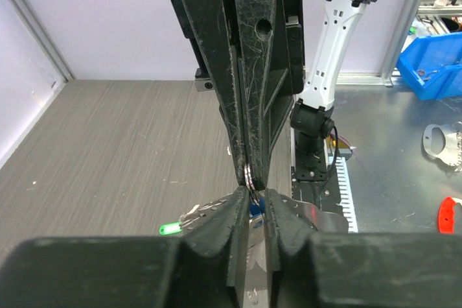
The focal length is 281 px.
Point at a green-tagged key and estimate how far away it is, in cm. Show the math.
Location: (171, 228)
Endpoints: (158, 231), (180, 226)
Span in pixels = sqrt((180 - 158)^2 + (231 - 226)^2) = 23 px
Real span: about 4.4 cm
Distance from the camera = focal length * real span / span in pixels = 281 * 4.4 / 23 = 53.8 cm
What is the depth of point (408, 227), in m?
0.552
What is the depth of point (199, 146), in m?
0.702
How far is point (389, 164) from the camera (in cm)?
65.1
